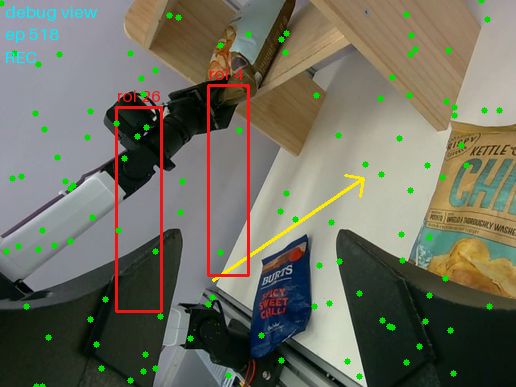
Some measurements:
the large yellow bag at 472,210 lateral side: Right.
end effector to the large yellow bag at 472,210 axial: 97 mm.
